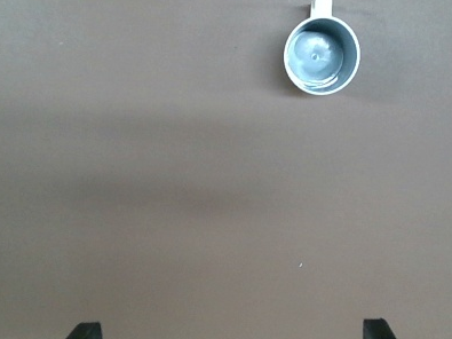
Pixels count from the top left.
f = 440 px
Operator: In the real world, how wide is the cup near column 323, row 48, in cm? Round it. Format: JSON
Robot: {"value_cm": 9}
